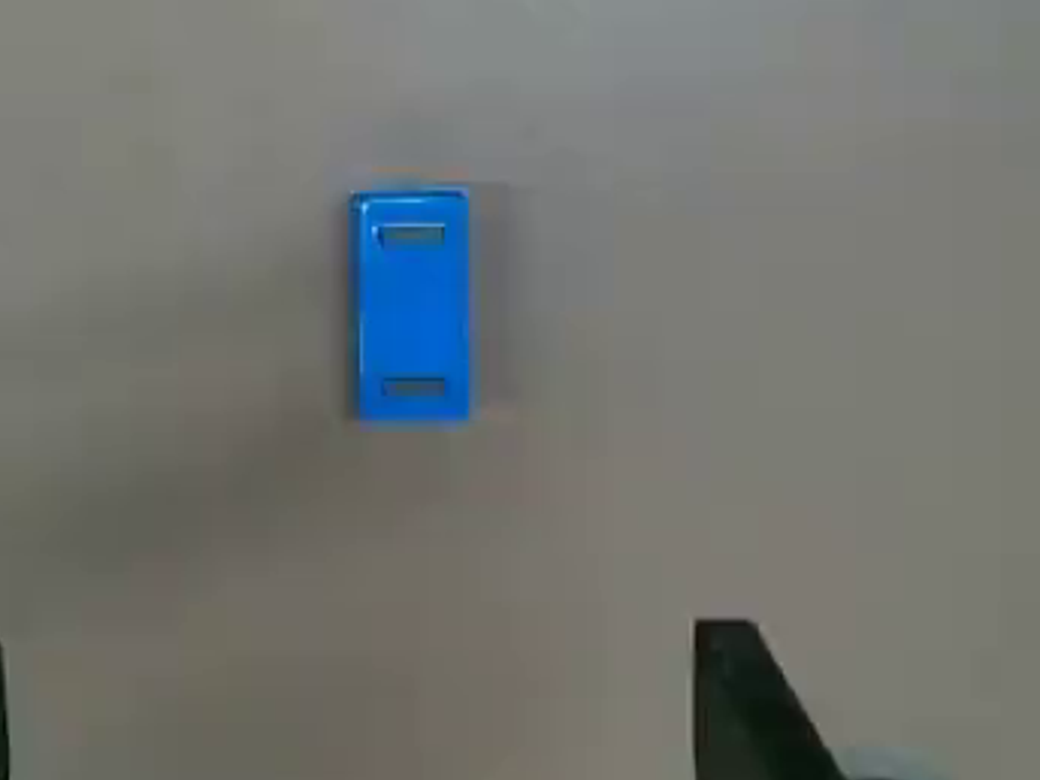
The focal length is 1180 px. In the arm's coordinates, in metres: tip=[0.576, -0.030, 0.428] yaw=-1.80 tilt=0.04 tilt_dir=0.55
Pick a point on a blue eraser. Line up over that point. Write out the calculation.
Blue eraser: at (409, 231)
Going straight down, the gripper lands at: (432, 264)
Error right in the picture ≈ -0.010 m
Error up in the picture ≈ 0.016 m
Picture right, in the arm's axes = (cos(yaw), sin(yaw)) = (cos(-1.80), sin(-1.80)) = (-0.227, -0.974)
Picture up, in the arm's axes = (-sin(yaw), cos(yaw)) = (0.974, -0.227)
Move = error right * picture right + error up * picture up = -0.010 * (-0.227, -0.974) + 0.016 * (0.974, -0.227) = (0.018, 0.006) m
Goal = tip + move = (0.576, -0.030) + (0.018, 0.006) = (0.594, -0.024) m
Distance to move = sqrt(0.018^2 + 0.006^2) = 0.019 m
Lined up before the move (within 0.02 m)? 0.019 < 0.02, so yes
